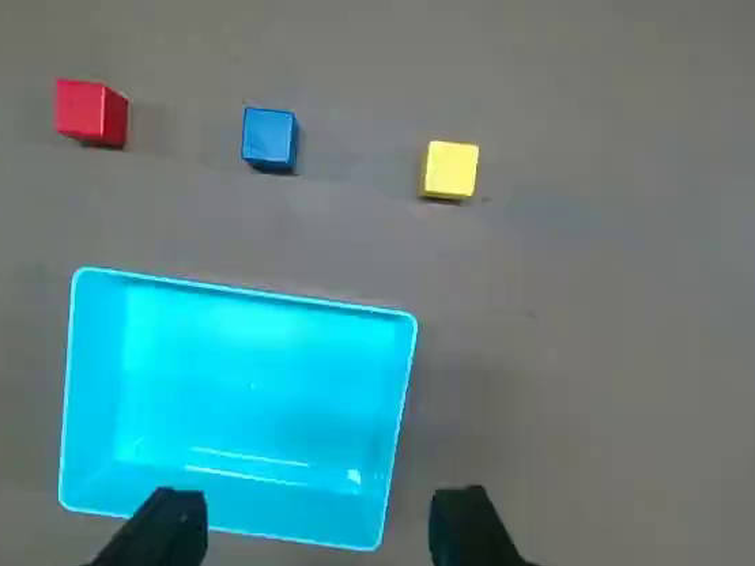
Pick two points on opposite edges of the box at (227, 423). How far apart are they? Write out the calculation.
Physical size ≈ 25.0 cm
Edges: (212, 529), (246, 290)
Apparent size = sqrt((246 - 212)^2 + (529 - 290)^2) = 241 px
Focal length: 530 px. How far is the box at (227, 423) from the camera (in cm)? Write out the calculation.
Depth = focal length * physical size / apparent size = 530 * 25.0 / 241 = 55.0 cm
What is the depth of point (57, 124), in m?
0.510
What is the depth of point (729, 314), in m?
0.589
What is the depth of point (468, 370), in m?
0.596
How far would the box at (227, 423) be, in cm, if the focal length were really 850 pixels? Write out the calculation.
Depth = focal length * physical size / apparent size = 850 * 25.0 / 241 = 88.2 cm
